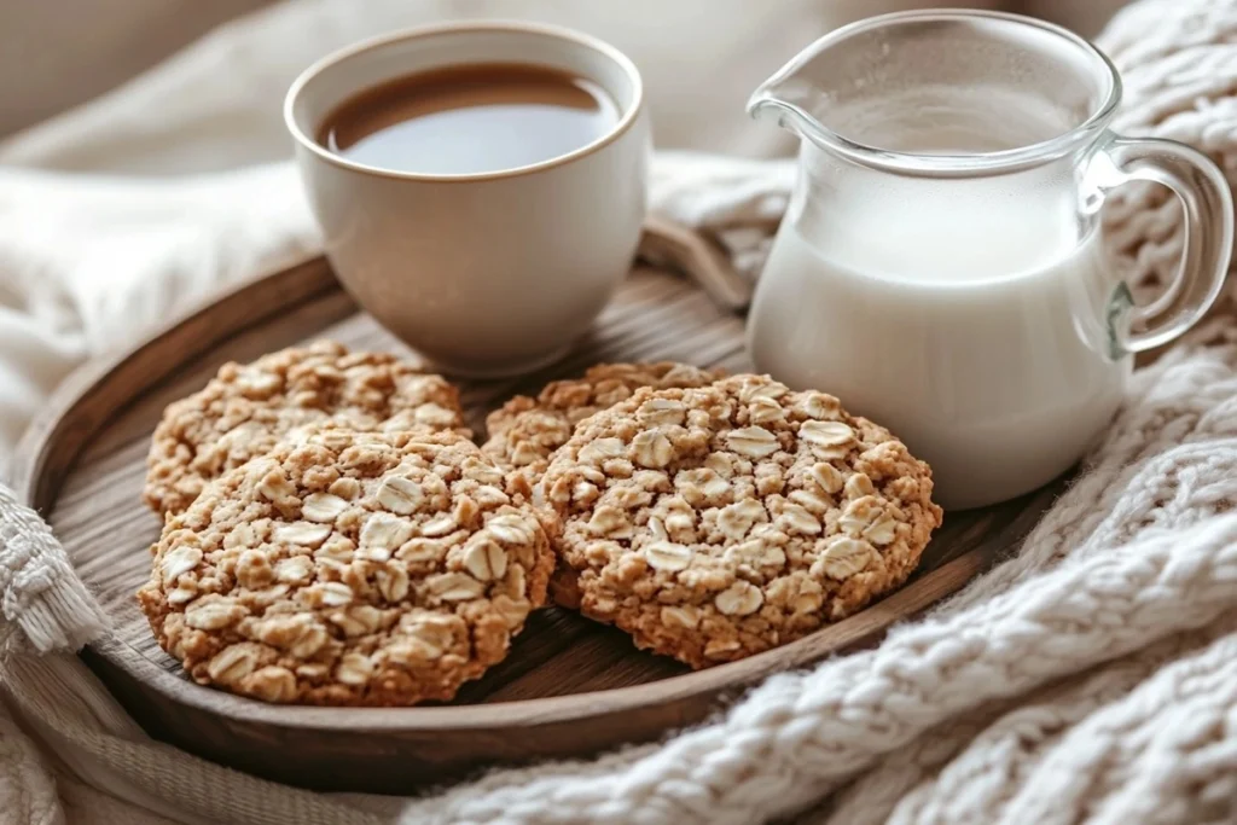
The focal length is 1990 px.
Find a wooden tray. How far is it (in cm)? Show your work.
Position in the image: (550, 654)
Endpoints: (22, 491), (987, 564)
Size in pixels = √((987 - 22)² + (564 - 491)²) = 968 px
Actual size ≈ 20.9 cm
Distance from the camera = focal length × actual size / size in pixels = 1990 × 20.9 / 968 = 43.0 cm
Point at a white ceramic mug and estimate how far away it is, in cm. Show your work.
Position in the image: (482, 224)
Endpoints: (295, 83), (609, 296)
Size in pixels = √((609 - 295)² + (296 - 83)²) = 379 px
Actual size ≈ 9.2 cm
Distance from the camera = focal length × actual size / size in pixels = 1990 × 9.2 / 379 = 48.3 cm
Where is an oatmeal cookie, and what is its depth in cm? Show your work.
Position in the image: (349, 570)
Endpoints: (138, 597), (546, 545)
Size in pixels = √((546 - 138)² + (597 - 545)²) = 411 px
Actual size ≈ 8.5 cm
Distance from the camera = focal length × actual size / size in pixels = 1990 × 8.5 / 411 = 41.2 cm
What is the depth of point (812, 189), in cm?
45.7
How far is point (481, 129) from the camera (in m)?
0.505
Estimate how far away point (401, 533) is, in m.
0.417
